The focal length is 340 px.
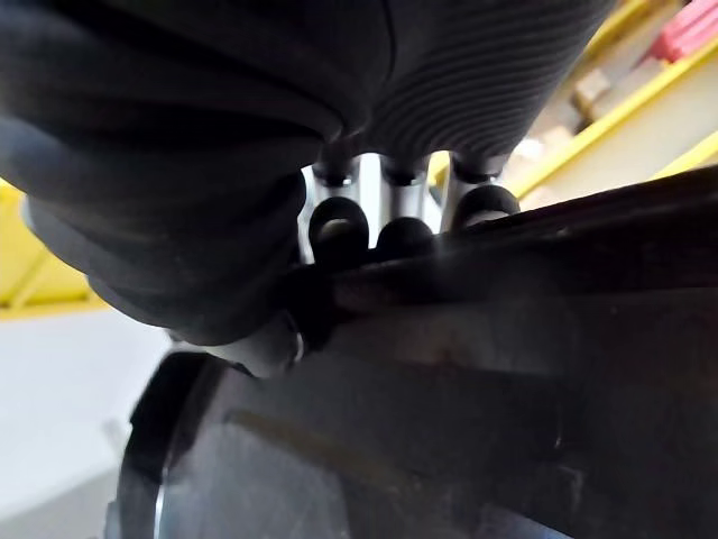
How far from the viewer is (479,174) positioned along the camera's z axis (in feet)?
0.37

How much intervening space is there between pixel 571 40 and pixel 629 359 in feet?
0.19

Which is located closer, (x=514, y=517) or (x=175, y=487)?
(x=514, y=517)

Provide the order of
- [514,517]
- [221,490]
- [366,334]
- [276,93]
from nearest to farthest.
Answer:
[276,93], [514,517], [366,334], [221,490]

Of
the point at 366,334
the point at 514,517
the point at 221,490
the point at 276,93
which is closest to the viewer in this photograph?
the point at 276,93

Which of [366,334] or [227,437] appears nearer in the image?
[366,334]

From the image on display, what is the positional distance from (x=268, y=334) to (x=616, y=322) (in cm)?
7.5

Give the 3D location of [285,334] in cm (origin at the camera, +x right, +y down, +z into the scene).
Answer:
(-1.8, 1.4, 9.5)

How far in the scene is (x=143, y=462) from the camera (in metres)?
0.18

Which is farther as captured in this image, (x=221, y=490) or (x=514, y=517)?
(x=221, y=490)

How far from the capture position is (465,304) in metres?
0.08

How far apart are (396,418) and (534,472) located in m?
0.03

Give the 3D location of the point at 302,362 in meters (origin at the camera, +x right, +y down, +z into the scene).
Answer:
(-0.016, 0.027, 0.115)

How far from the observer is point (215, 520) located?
5.62 inches

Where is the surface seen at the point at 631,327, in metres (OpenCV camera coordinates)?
(0.051, 0.008, 0.062)

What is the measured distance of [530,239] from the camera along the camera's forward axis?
0.07 metres

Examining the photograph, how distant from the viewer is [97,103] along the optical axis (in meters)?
0.04

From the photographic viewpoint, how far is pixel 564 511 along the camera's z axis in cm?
6.5

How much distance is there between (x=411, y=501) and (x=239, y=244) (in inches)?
2.91

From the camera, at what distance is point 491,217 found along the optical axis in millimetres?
100

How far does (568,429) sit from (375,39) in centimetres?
7.6

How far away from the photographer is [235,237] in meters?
0.06

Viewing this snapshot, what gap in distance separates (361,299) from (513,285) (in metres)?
0.04
